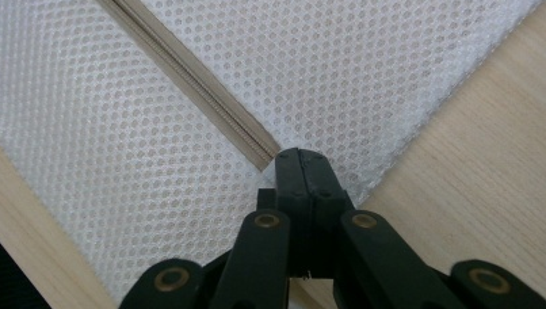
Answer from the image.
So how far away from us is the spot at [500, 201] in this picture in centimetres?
10.4
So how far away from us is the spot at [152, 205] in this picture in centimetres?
11.7
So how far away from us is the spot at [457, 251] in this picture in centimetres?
10.4
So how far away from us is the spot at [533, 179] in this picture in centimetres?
10.4
